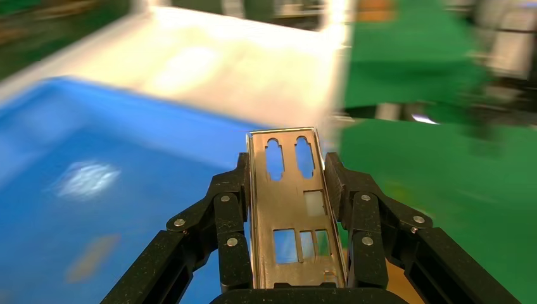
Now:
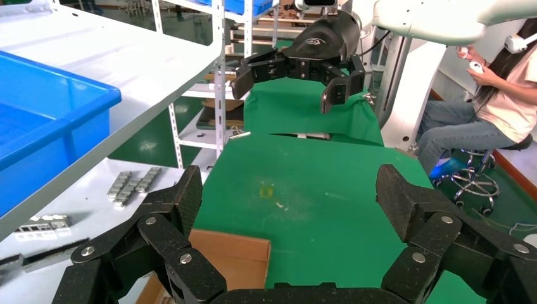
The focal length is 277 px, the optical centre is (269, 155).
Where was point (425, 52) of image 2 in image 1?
out of view
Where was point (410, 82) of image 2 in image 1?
out of view
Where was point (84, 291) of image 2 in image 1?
on the gripper
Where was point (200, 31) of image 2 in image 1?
out of view
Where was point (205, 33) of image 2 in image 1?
out of view
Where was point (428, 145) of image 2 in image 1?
out of view
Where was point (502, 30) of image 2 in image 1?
out of view
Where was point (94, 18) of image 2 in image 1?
out of view
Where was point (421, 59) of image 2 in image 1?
out of view
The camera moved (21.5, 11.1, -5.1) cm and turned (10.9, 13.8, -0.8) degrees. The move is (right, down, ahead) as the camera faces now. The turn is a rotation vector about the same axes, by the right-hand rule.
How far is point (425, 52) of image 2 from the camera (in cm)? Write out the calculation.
In image 1: out of view, so can't triangulate
Estimated depth ≈ 160.8 cm
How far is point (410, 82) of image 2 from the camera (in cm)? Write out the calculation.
In image 1: out of view, so can't triangulate
Estimated depth ≈ 172.6 cm
